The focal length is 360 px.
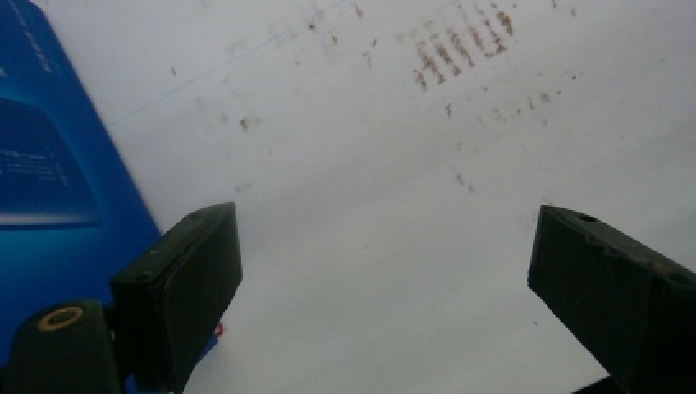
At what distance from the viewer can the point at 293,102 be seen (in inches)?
9.08

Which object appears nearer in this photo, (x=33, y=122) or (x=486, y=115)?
(x=33, y=122)

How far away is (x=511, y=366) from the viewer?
23.5 cm

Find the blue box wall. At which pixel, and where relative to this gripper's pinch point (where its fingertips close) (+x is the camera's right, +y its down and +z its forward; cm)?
(48, 179), offset (-14.8, -1.6, 5.0)

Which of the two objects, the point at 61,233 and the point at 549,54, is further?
the point at 549,54

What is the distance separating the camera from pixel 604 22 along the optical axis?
0.749 ft

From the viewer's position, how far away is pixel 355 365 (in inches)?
9.29

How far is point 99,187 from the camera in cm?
19.5

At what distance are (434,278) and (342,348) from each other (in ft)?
0.252

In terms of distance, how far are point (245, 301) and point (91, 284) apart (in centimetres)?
9.5

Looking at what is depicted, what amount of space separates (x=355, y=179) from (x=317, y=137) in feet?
0.121

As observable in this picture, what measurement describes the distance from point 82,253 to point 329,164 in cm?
13.8

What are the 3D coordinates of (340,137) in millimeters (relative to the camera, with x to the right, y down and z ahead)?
(-5, -39, 231)

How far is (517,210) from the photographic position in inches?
9.15

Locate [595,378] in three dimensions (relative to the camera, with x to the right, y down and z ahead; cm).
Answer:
(16.4, 12.1, 23.5)

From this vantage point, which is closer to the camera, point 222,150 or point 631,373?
point 631,373

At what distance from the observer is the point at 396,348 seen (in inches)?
9.27

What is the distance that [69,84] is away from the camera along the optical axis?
21.6 centimetres
